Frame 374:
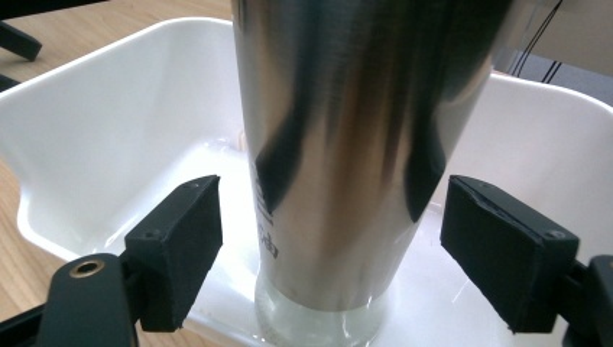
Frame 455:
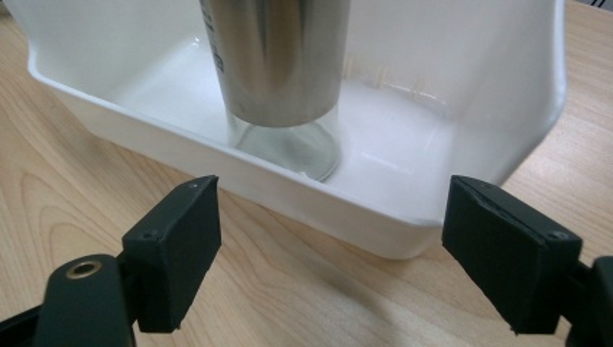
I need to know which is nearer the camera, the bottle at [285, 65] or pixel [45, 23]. bottle at [285, 65]
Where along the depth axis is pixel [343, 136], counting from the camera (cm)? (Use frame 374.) 6
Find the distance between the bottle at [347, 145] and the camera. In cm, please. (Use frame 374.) 6
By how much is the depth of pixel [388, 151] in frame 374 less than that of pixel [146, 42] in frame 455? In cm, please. 16
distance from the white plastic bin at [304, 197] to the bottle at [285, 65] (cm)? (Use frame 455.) 5
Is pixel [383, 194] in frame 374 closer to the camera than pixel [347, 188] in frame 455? Yes.
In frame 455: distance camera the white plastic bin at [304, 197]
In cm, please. 13
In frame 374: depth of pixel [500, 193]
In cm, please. 8
